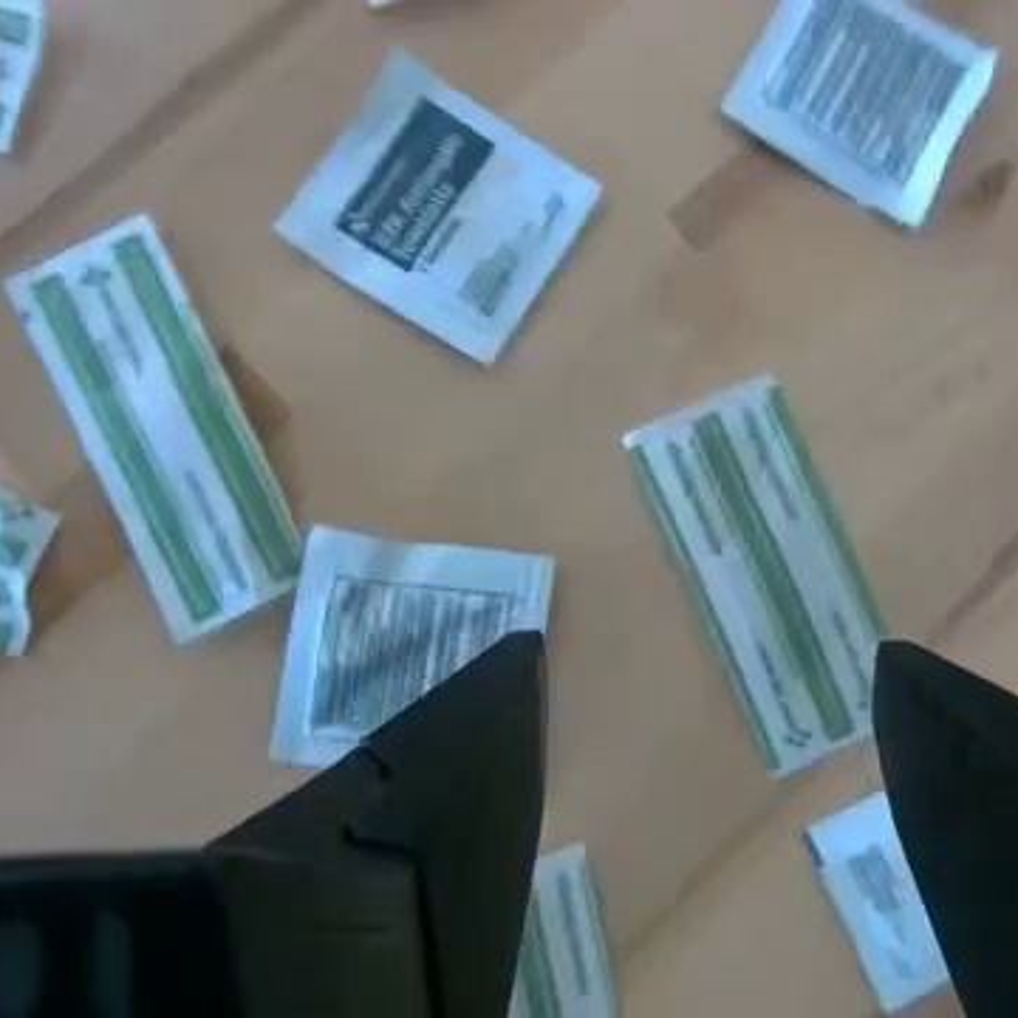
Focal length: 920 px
> Reading the photo left to right like a line of English text, do you come to the green-and-white strip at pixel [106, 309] after or before the photo's centre?
before
> Which way should the gripper drift, left or right, to bump into the green-and-white strip?
left
